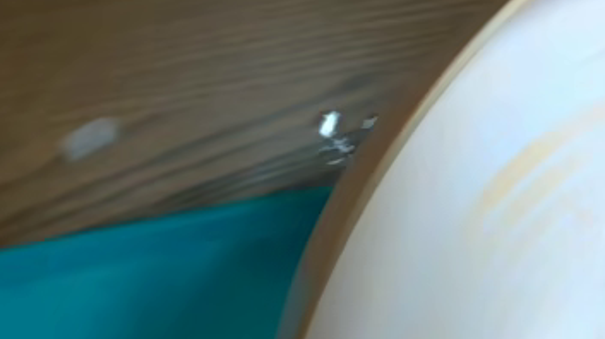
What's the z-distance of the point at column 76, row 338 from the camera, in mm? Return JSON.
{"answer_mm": 249}

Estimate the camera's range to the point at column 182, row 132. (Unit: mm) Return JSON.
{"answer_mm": 270}

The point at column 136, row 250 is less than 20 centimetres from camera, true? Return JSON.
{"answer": false}

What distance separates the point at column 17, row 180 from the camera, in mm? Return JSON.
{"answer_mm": 257}

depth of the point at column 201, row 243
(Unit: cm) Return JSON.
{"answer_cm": 26.2}

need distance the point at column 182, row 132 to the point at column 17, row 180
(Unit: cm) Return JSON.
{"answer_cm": 8.1}

